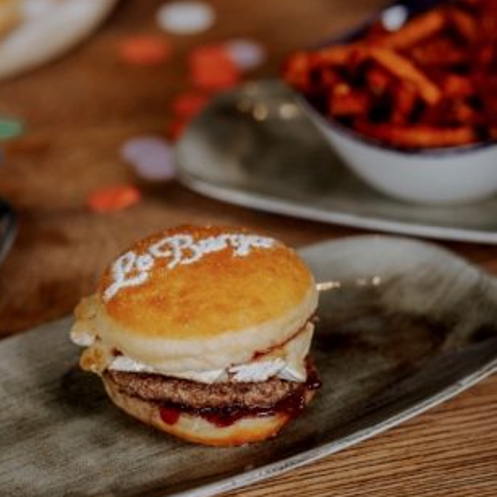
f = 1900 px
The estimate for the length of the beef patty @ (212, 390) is 0.07 metres.
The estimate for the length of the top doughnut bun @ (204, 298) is 0.08 metres.
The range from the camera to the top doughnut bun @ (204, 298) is 0.69 metres.
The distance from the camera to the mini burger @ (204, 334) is 0.68 metres.
